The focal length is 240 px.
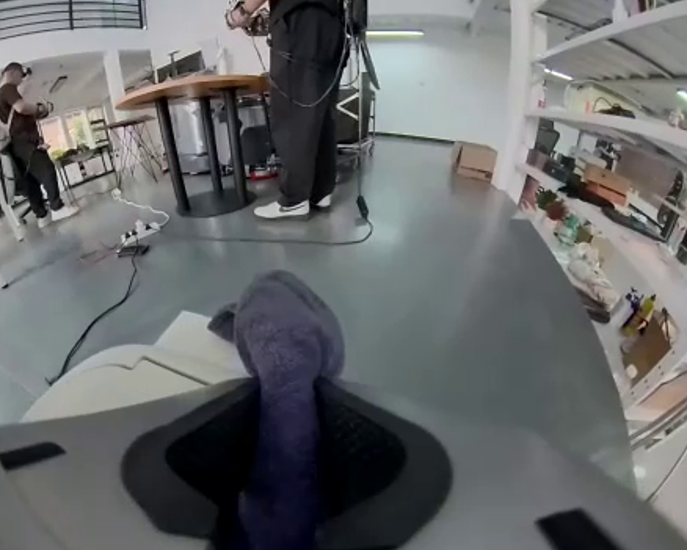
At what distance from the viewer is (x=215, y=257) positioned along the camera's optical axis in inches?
35.57

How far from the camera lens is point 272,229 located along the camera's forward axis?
1.13 metres

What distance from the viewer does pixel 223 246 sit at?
38.45 inches

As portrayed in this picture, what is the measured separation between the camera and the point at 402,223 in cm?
126.4

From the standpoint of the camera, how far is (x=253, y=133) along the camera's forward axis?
1.63 metres

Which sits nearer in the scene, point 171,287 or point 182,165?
point 171,287

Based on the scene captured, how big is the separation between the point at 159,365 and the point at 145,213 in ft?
5.85

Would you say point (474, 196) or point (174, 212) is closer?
point (174, 212)

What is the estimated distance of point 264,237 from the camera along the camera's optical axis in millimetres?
1064

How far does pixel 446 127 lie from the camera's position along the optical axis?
4.45 meters

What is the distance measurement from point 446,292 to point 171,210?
5.484ft

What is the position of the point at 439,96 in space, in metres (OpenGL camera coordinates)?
(2.146, 3.546, -4.120)

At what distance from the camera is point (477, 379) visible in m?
0.57

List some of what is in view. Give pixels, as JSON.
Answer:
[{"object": "dark blue cloth", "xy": [283, 356]}]

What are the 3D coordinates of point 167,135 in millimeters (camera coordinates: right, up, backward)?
(-976, 815, -978)

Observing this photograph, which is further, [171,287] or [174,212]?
[174,212]

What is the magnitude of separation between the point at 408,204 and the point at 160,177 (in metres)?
2.68

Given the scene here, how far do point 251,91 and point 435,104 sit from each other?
4575 millimetres
